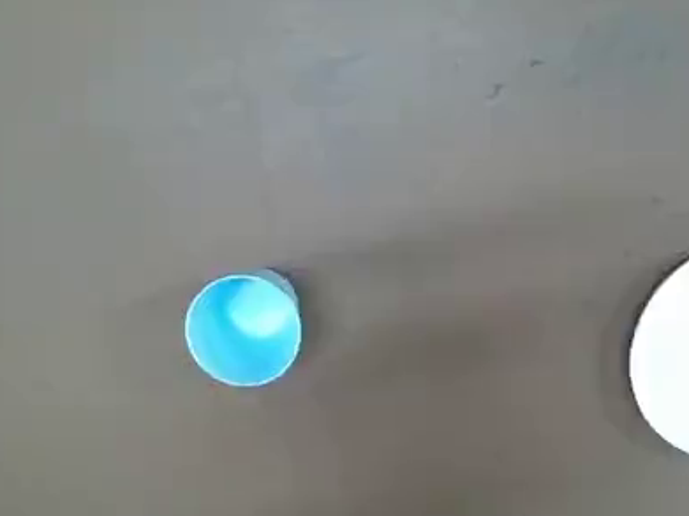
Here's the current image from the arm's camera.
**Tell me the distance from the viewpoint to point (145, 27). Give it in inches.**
19.7

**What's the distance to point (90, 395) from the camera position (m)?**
0.548

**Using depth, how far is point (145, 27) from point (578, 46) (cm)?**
30.7

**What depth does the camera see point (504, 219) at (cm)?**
51.8

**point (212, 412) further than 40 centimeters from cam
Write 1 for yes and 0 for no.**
1

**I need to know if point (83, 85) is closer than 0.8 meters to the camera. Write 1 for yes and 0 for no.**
1

